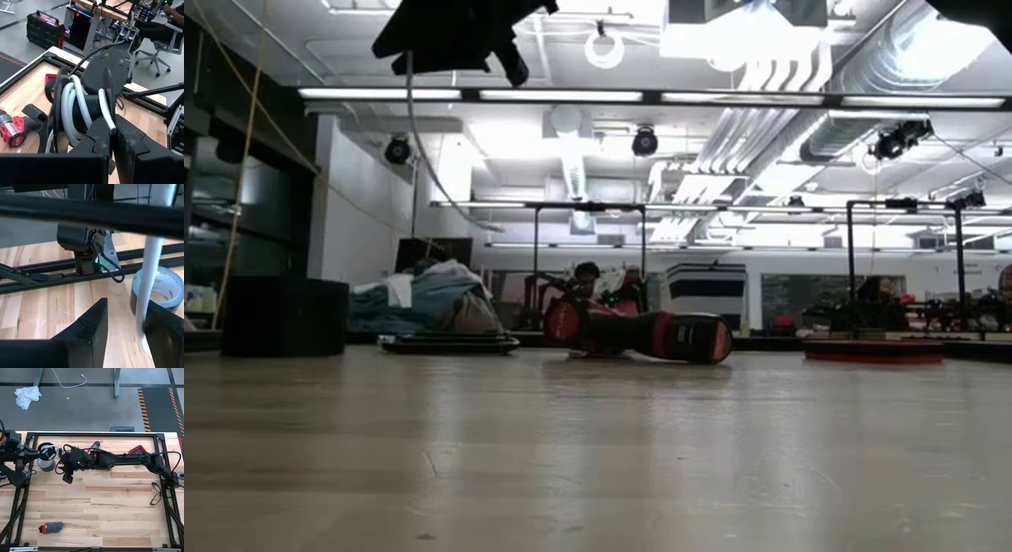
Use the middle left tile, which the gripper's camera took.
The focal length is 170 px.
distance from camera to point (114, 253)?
approximately 46.7 centimetres
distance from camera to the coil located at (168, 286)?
approximately 34.8 centimetres
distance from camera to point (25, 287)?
approximately 44.1 centimetres
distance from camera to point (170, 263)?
approximately 44.0 centimetres
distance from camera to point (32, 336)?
approximately 36.3 centimetres
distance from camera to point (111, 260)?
approximately 44.7 centimetres
